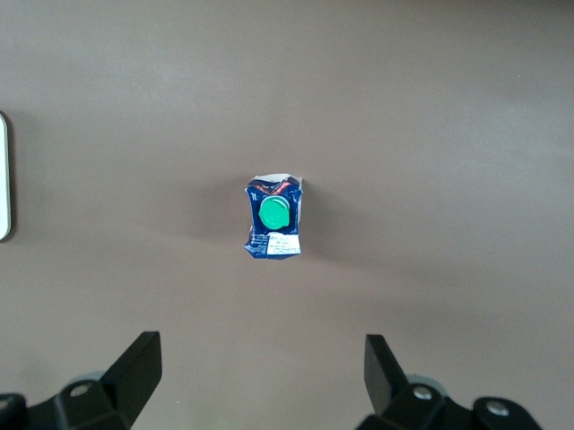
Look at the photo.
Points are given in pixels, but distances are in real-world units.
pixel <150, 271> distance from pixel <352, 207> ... 350 millimeters.
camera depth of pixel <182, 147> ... 541 millimeters.
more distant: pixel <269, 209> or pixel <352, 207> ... Pixel <352, 207>.
